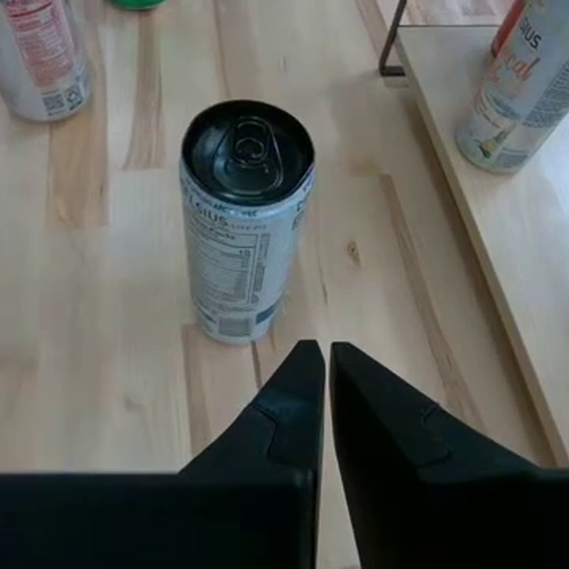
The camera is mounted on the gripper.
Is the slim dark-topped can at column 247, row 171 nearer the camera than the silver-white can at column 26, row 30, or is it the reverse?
the slim dark-topped can
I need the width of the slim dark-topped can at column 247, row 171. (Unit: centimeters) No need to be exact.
5 cm
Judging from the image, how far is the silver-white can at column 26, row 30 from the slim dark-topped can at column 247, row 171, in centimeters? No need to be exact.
23 cm
